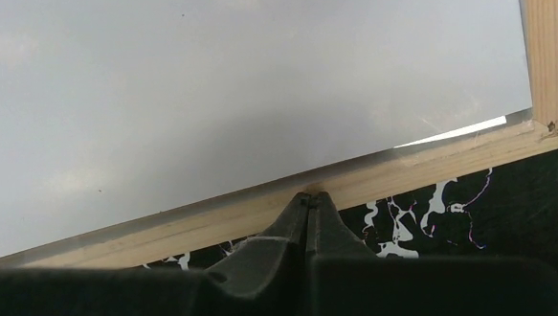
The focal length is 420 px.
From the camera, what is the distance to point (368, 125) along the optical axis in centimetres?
14.9

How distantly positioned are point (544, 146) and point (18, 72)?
186 millimetres

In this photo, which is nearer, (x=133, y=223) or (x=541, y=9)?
(x=541, y=9)

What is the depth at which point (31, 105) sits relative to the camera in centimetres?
15.2

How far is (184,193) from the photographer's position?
0.162 metres

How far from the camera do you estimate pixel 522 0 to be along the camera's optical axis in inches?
4.99

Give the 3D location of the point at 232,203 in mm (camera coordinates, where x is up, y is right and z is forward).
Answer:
(-17, -17, 164)

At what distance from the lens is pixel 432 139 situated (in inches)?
5.86

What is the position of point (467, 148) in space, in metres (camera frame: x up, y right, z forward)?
(0.003, 0.070, 0.148)

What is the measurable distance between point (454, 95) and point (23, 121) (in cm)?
15.1

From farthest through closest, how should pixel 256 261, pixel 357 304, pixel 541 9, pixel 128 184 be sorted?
pixel 128 184 → pixel 541 9 → pixel 256 261 → pixel 357 304

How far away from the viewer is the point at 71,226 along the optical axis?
16.9 centimetres

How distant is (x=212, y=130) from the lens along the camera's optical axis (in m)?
0.152

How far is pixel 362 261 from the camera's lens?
0.033 meters

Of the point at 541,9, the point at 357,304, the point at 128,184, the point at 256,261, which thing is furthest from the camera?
the point at 128,184

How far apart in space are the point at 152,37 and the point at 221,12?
0.024 m

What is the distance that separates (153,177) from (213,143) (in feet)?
0.087

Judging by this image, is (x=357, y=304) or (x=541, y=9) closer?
(x=357, y=304)

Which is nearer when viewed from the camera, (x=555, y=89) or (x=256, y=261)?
(x=256, y=261)

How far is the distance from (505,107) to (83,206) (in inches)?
6.35

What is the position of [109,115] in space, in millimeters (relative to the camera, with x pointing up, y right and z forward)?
(15, -58, 151)

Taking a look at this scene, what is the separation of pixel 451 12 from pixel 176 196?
119 mm

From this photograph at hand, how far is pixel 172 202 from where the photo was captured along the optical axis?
0.164m
